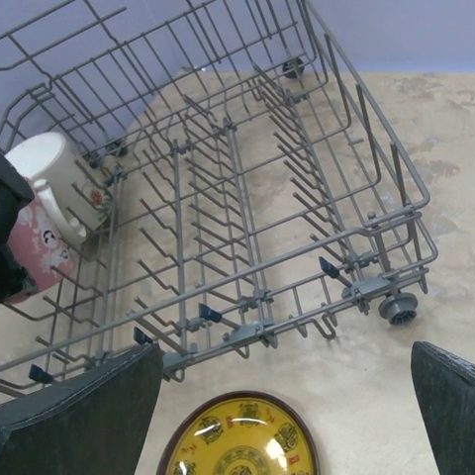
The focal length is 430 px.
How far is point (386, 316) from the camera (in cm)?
39.5
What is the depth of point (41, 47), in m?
0.653
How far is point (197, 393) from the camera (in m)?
0.433
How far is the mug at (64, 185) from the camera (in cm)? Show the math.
Physical size ≈ 14.5 cm
Opposite edges: (30, 137), (95, 228)
Size in the image = √((95 − 30)² + (228 − 137)²) = 112 px
Depth = focal length × physical size ÷ size in the image = 430 × 14.5 ÷ 112 = 55.7 cm
